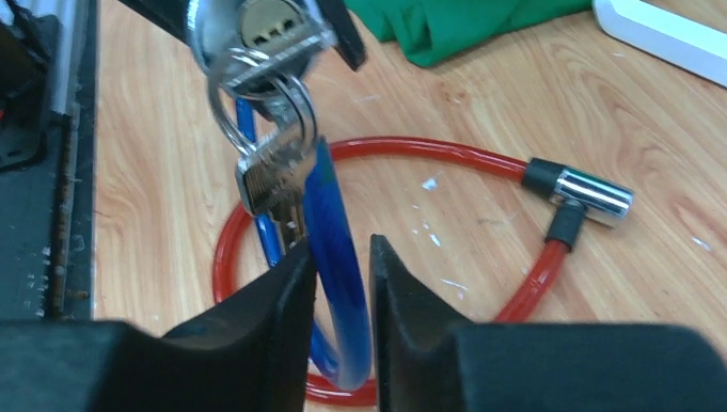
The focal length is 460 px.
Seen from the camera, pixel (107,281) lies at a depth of 29.0 cm.
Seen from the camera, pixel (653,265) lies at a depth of 25.9 cm.
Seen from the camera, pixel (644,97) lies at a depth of 32.5 cm.
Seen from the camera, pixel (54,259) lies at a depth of 31.0 cm.
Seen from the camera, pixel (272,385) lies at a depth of 7.3 cm.
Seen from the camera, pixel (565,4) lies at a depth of 36.7 cm.
